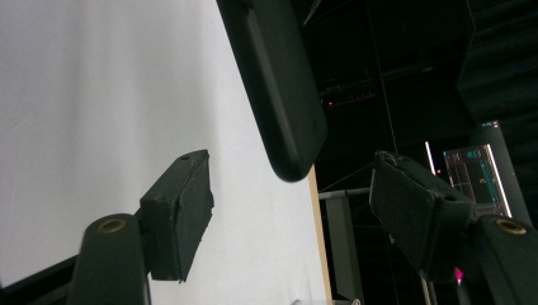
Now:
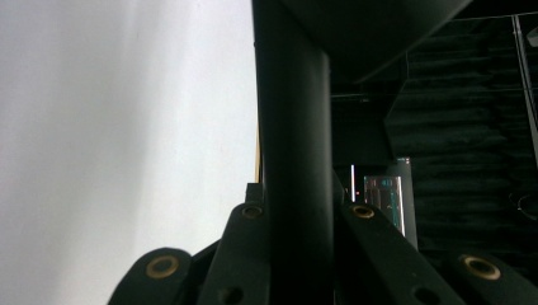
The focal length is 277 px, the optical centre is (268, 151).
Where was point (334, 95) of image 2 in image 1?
[390, 72]
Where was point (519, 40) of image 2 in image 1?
out of view
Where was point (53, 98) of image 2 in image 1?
[97, 131]
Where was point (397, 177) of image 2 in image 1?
[486, 145]
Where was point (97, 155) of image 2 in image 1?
[141, 171]
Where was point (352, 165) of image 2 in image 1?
[426, 142]
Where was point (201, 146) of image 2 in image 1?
[240, 150]
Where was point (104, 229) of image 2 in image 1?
hidden
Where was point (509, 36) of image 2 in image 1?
out of view
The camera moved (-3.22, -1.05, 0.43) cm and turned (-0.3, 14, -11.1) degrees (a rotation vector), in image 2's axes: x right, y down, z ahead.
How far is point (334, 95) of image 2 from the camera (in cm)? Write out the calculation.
In image 1: (390, 72)
Lens distortion: small
Corrected for the turn = (390, 72) rotated by (0.3, -14, 11.1) degrees = (328, 93)
Shift in x = 328 - 334 = -6 px, too small to triangulate
Depth by eye ~ 195.6 cm
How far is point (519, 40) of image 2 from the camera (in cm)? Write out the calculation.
In image 1: out of view, so can't triangulate
Depth by eye ~ 199.3 cm
